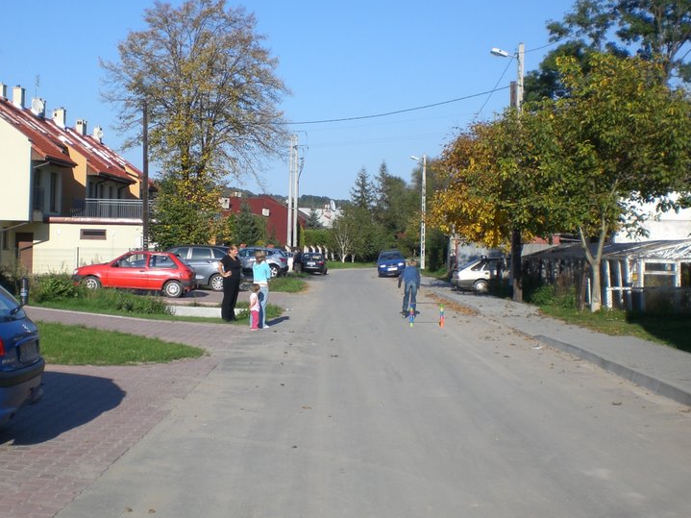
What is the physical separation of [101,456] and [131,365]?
5.37 meters

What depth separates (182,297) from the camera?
1170 inches

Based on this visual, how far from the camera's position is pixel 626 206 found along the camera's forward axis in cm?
2604

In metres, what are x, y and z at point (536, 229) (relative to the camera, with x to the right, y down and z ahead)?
(6.09, -0.96, 28.02)

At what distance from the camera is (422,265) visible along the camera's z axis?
7153 cm

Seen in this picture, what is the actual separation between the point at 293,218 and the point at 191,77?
18850 millimetres

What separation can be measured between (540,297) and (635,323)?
8.16m

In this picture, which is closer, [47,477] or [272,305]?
[47,477]

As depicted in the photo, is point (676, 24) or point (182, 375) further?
point (676, 24)

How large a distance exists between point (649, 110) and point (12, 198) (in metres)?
28.7

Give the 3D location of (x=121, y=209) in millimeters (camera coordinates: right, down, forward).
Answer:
(-13022, -2843, 49539)

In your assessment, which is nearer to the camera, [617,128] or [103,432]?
[103,432]

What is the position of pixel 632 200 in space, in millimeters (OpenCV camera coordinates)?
(8438, -1739, 25966)

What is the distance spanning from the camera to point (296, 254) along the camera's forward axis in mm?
57034

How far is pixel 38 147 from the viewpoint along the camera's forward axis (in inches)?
1620

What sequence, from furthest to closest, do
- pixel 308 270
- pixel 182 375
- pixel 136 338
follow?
1. pixel 308 270
2. pixel 136 338
3. pixel 182 375

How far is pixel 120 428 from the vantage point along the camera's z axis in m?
8.66

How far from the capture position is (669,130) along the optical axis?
2361 centimetres

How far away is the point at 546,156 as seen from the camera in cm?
2491

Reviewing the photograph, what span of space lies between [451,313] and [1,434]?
2062cm

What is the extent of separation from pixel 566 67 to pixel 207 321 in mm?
12897

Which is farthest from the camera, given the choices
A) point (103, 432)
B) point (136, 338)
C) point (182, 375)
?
point (136, 338)

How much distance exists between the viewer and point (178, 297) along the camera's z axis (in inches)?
1163
